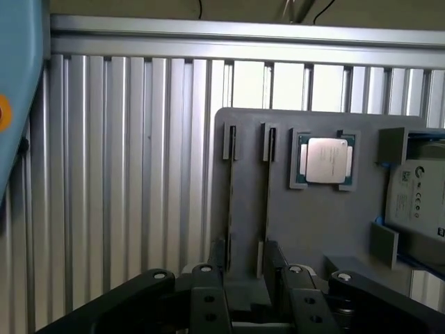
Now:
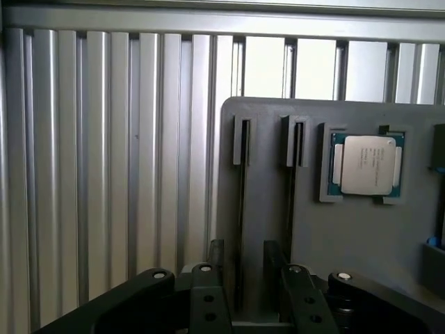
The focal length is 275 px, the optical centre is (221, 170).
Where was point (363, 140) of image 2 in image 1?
[322, 141]
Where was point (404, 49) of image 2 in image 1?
[357, 70]
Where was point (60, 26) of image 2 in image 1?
[91, 53]
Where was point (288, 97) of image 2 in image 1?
[266, 107]
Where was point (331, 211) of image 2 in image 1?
[299, 196]
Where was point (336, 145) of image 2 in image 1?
[302, 145]
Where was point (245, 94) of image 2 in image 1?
[233, 105]
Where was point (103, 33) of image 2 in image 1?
[124, 57]
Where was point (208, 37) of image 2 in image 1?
[205, 61]
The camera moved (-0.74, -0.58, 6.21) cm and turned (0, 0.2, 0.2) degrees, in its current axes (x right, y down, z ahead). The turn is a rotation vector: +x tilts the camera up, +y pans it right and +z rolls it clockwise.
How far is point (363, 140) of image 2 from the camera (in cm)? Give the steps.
In image 1: (322, 141)
Lens distortion: small
Corrected for the turn = (322, 141) rotated by (0, -0.2, -0.2) degrees = (321, 141)
Disparity in x = 321 - 363 = -42 px
Pixels from centre = 321 - 221 = 100 px
Depth = (focal length · move right - pixels from centre · move ahead) / disparity = (275 · (-0.74) - 100 · 6.21) / (-42) = (-203.5 - 621) / (-42) = -824.5 / (-42) = 19.6 cm
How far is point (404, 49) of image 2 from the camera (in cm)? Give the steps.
In image 1: (357, 70)
Lens distortion: small
Corrected for the turn = (357, 70) rotated by (0, -0.2, -0.2) degrees = (355, 70)
Disparity in x = 355 - 404 = -49 px
Pixels from centre = 355 - 221 = 134 px
Depth = (focal length · move right - pixels from centre · move ahead) / disparity = (275 · (-0.74) - 134 · 6.21) / (-49) = (-203.5 - 832.14) / (-49) = -1035.64 / (-49) = 21.1 cm
